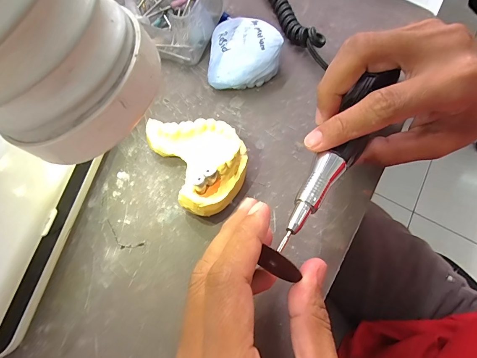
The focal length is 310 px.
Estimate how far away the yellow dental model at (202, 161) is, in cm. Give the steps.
Edges: (148, 145), (245, 145)
Actual size ≈ 6.5 cm
Size in the image = 245 − 148 = 97 px
Distance = focal length × actual size / size in the image = 310 × 6.5 / 97 = 20.8 cm
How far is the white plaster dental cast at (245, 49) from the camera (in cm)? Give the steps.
Edges: (209, 53), (280, 53)
Actual size ≈ 5.8 cm
Size in the image = 280 − 209 = 71 px
Distance = focal length × actual size / size in the image = 310 × 5.8 / 71 = 25.3 cm
